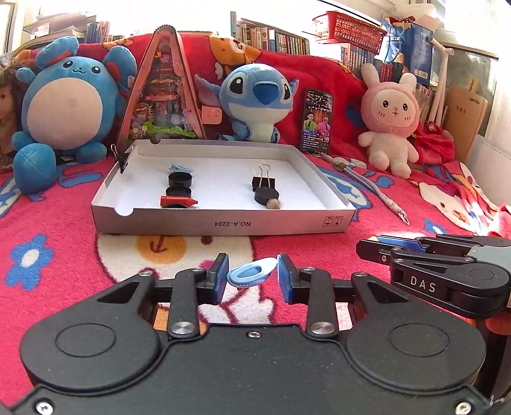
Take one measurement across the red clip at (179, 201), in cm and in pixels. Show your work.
Physical size ~ 4.6 cm
Opposite edges: (159, 201), (197, 201)
Apparent size = 197 - 159 = 38 px
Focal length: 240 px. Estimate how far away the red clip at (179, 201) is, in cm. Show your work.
Distance from the camera = focal length * physical size / apparent size = 240 * 4.6 / 38 = 29.1 cm
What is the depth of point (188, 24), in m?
0.515
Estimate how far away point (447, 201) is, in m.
0.421
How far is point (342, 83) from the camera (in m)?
0.526
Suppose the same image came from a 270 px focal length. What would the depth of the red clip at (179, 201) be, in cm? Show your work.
Distance from the camera = focal length * physical size / apparent size = 270 * 4.6 / 38 = 32.7 cm
